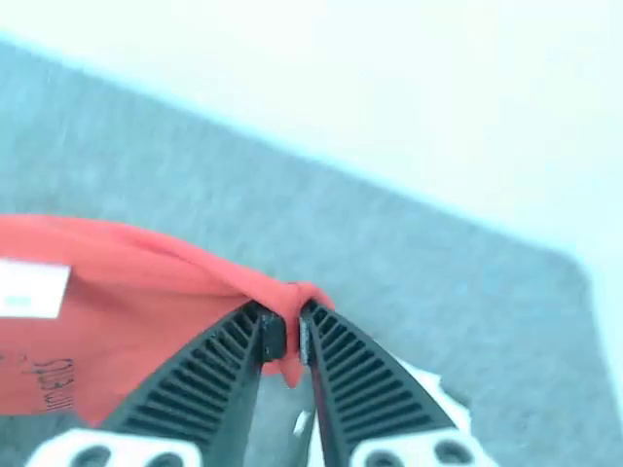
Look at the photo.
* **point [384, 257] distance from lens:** 49.8 centimetres.
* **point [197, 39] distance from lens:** 46.2 centimetres.
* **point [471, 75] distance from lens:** 47.0 centimetres.
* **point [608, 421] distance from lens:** 48.8 centimetres.
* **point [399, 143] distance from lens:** 54.4 centimetres.
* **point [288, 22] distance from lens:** 43.8 centimetres.
